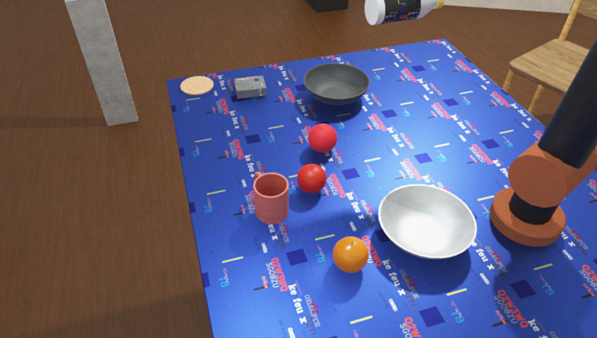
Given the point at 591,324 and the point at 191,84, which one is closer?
the point at 591,324

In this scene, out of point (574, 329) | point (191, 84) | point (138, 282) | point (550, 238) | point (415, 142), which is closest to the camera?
point (574, 329)

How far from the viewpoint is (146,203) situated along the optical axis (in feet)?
6.62

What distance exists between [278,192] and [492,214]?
17.86 inches

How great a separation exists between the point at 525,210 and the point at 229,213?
1.978 ft

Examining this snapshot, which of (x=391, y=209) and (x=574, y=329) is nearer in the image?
(x=574, y=329)

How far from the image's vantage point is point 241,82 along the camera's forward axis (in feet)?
4.28

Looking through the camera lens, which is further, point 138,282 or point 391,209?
point 138,282

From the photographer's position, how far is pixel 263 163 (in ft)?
3.58

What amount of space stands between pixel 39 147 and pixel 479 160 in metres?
2.10

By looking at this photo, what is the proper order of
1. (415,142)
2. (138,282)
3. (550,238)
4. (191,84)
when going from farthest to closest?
(138,282), (191,84), (415,142), (550,238)

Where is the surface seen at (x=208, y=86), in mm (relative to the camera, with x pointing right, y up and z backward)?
(-263, 238, -1324)

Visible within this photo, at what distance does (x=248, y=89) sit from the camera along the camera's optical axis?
1276mm

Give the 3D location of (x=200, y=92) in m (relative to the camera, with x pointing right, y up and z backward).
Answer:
(-0.279, 0.218, -1.303)

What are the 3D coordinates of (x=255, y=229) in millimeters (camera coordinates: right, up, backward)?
(-88, -126, -943)

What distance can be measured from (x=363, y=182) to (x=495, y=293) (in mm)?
357

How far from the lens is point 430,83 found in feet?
4.45

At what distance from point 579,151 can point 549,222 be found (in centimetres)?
19.9

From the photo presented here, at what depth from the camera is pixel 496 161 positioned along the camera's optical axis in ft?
3.62

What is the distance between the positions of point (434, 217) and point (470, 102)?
474mm

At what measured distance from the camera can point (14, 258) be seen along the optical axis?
180.0 cm

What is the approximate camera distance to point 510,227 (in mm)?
913

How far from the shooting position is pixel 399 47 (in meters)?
1.51
